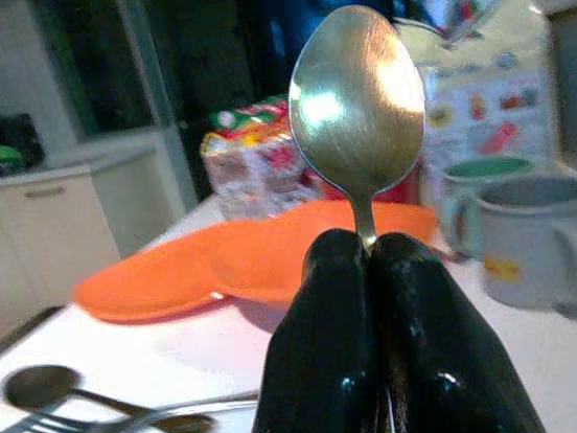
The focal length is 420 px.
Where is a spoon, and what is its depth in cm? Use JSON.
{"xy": [355, 103], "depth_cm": 12.2}
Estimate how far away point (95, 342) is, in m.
0.387
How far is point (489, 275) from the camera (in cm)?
33.7
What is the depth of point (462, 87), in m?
0.453
